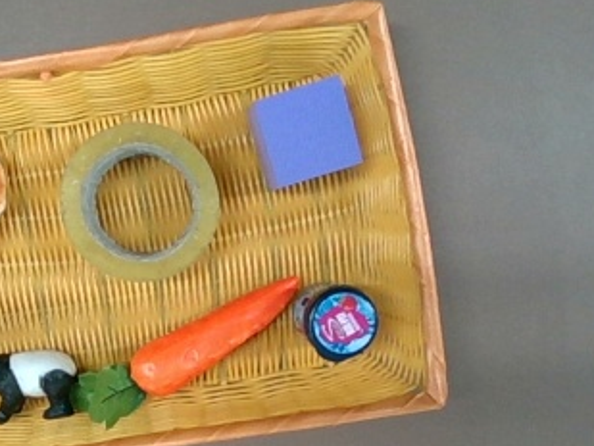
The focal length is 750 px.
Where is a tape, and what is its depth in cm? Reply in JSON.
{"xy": [135, 139], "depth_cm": 51.6}
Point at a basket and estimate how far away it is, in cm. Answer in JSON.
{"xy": [348, 225], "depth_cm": 56.2}
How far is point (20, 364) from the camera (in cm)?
55.6
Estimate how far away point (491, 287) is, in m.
0.578
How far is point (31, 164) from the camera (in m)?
0.567
